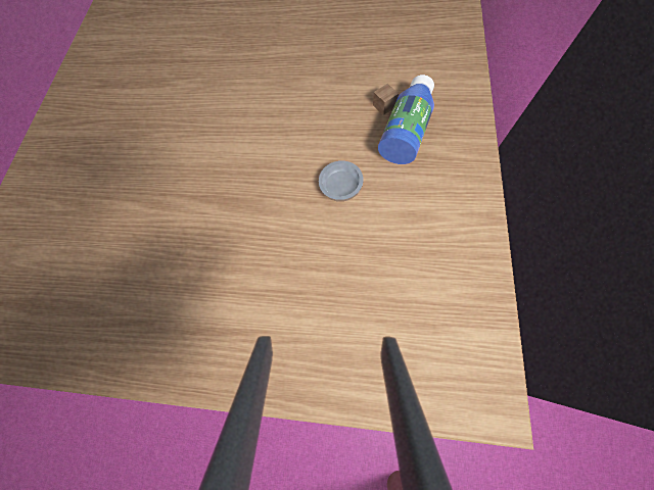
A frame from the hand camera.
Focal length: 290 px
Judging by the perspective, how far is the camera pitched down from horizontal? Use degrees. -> 70
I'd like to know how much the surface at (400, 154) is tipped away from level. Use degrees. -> 90
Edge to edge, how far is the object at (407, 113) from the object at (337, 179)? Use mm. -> 33
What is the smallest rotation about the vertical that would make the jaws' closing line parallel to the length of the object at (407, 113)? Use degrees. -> 68
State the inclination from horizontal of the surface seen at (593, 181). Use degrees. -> 90
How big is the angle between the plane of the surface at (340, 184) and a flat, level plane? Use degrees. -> 0
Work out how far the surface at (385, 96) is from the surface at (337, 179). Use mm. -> 131
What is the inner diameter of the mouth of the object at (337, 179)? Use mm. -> 47
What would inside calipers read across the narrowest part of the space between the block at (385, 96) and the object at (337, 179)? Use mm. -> 96
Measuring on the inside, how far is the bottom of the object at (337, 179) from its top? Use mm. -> 11
